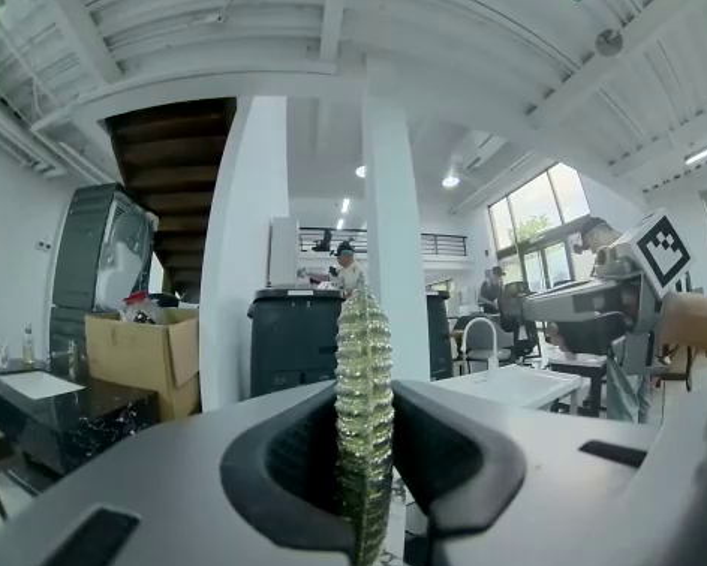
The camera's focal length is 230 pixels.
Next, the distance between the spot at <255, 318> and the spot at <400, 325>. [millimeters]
The distance is about 778mm.
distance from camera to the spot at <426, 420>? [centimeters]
The camera is 8.0cm from the spot at <426, 420>.
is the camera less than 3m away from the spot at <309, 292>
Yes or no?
Yes
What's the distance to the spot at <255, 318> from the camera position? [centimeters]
Roughly 119.9cm.
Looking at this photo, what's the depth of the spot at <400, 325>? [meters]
0.983m from the camera.
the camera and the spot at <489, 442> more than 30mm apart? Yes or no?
Yes
